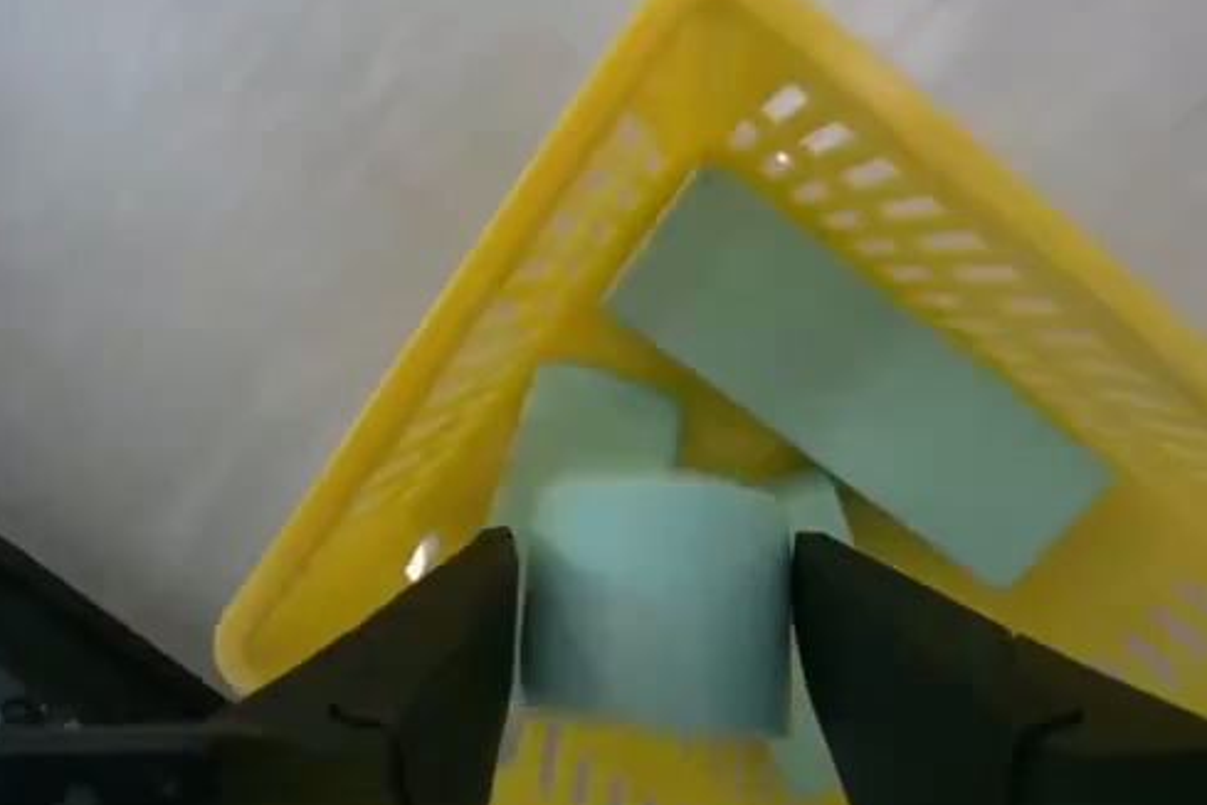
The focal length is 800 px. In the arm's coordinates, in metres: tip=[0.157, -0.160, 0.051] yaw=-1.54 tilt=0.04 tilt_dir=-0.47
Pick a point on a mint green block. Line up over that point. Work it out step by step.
Mint green block: at (650, 638)
Spot straight below the gripper: (658, 564)
Offset right in the image ≈ -0.003 m
Offset up in the image ≈ 0.000 m
Image right, in the arm's axes = (cos(yaw), sin(yaw)) = (cos(-1.54), sin(-1.54)) = (0.031, -1.000)
Image up, in the arm's axes = (-sin(yaw), cos(yaw)) = (1.000, 0.031)
Move = offset right × image right + offset up × image up = -0.003 × (0.031, -1.000) + 0.000 × (1.000, 0.031) = (0.000, 0.003) m
Goal = tip + move = (0.157, -0.160) + (0.000, 0.003) = (0.157, -0.157) m
Distance to move = √(0.000² + 0.003²) = 0.003 m
Lined up before moving (within 0.02 m)? 0.003 < 0.02, so yes
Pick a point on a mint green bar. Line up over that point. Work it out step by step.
Mint green bar: at (850, 379)
Spot straight below the gripper: (658, 564)
Offset right in the image ≈ 0.030 m
Offset up in the image ≈ 0.021 m
Image right, in the arm's axes = (cos(yaw), sin(yaw)) = (cos(-1.54), sin(-1.54)) = (0.031, -1.000)
Image up, in the arm's axes = (-sin(yaw), cos(yaw)) = (1.000, 0.031)
Move = offset right × image right + offset up × image up = 0.030 × (0.031, -1.000) + 0.021 × (1.000, 0.031) = (0.022, -0.029) m
Goal = tip + move = (0.157, -0.160) + (0.022, -0.029) = (0.179, -0.189) m
Distance to move = √(0.022² + (-0.029)²) = 0.036 m
Lined up before moving (within 0.02 m)? 0.036 ≥ 0.02, so no
